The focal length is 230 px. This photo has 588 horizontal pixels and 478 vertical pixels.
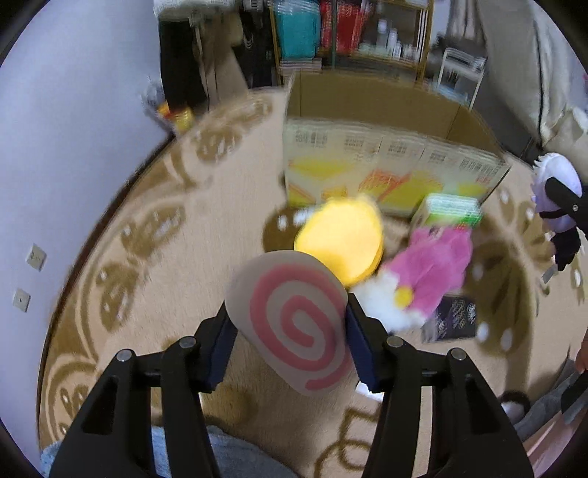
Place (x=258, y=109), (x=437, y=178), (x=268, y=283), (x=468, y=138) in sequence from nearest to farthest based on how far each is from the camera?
(x=268, y=283), (x=437, y=178), (x=468, y=138), (x=258, y=109)

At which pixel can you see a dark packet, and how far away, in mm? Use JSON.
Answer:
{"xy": [456, 320], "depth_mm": 165}

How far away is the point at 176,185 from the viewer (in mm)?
317

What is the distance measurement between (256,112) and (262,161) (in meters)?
0.172

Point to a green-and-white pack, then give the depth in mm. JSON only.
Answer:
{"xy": [452, 210], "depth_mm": 191}

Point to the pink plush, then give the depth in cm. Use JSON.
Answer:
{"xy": [434, 272], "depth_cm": 15.9}

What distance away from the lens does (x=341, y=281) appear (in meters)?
0.189

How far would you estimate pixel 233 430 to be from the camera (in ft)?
0.475

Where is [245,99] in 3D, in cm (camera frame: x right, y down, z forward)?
(-11.1, -34.5, 47.2)

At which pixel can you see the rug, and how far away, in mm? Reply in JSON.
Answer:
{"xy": [176, 265], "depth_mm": 233}

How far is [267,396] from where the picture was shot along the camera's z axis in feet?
0.536

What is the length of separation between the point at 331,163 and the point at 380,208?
0.088 m

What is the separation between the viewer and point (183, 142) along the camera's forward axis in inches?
14.73

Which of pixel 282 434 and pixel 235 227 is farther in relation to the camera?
pixel 235 227

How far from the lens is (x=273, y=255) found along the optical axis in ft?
0.322

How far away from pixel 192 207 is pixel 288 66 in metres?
0.934

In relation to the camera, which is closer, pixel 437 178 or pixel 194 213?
pixel 437 178

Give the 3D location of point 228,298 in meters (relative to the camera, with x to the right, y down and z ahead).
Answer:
(-0.025, 0.024, 0.087)

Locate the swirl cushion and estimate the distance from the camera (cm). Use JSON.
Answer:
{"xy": [294, 324], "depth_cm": 9.2}

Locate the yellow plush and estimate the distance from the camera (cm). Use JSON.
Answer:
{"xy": [342, 239], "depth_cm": 19.9}

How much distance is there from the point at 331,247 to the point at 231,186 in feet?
0.544

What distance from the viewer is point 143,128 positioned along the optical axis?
34.34 inches

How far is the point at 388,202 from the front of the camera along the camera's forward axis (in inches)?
9.06
